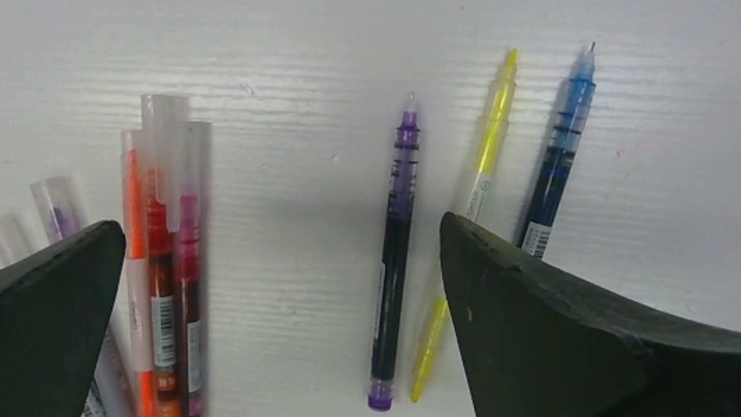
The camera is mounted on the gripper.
Estimate how far from the lens the yellow highlighter located at 505,86 is. Reply in plain English.
The camera is 0.20 m from the yellow highlighter located at 505,86.
Would you say the blue pen located at 569,124 is less than 0.2 m from the gripper's fingertips? Yes or no?
Yes
Gripper aimed at the white label located at 161,305, within 0.05 m? Yes or no?
No
Left or right: where is the yellow highlighter located at 505,86 relative to the jaws? Reply in plain English.
Right, I think.
What's the range from the camera to the white label located at 161,305? Reply in plain English.
0.23 m, roughly.
